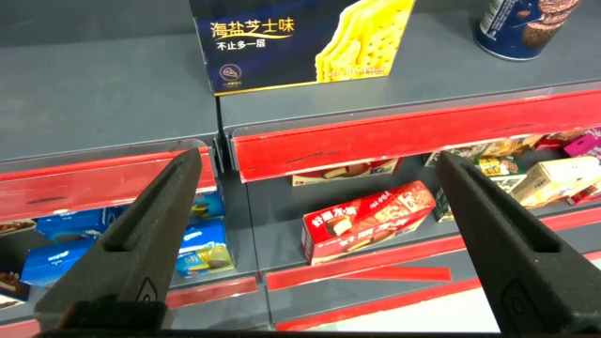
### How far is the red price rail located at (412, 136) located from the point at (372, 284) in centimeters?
About 69.9 cm

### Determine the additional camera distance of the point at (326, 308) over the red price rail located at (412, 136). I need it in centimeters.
About 55.0 cm

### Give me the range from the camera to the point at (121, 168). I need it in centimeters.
About 21.1 cm

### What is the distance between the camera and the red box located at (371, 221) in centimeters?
About 48.5 cm

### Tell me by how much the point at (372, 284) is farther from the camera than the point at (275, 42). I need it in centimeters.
About 63.6 cm

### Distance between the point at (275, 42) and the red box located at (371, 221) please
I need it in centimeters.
About 35.1 cm

